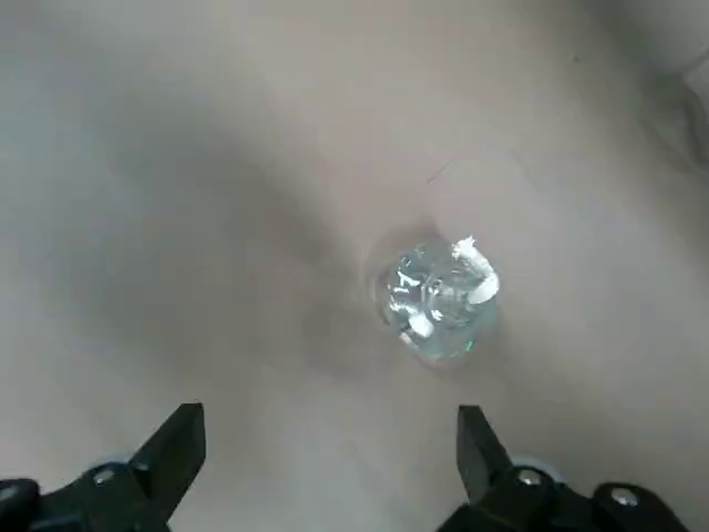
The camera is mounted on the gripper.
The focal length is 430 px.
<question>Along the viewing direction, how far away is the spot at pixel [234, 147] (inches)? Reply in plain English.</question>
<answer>Looking through the camera, the spot at pixel [234, 147] is about 12.1 in away.</answer>
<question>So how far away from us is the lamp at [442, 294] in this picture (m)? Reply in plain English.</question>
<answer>Relative to the camera, the lamp at [442, 294] sits at a depth of 0.287 m.</answer>
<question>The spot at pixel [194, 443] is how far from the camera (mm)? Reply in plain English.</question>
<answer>In this image, the depth of the spot at pixel [194, 443] is roughly 133 mm.</answer>
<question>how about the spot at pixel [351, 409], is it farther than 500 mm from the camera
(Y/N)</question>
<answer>N</answer>
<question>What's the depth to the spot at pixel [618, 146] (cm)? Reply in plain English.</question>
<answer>The depth of the spot at pixel [618, 146] is 39.4 cm.</answer>
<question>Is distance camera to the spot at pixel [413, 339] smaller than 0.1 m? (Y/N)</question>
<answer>N</answer>
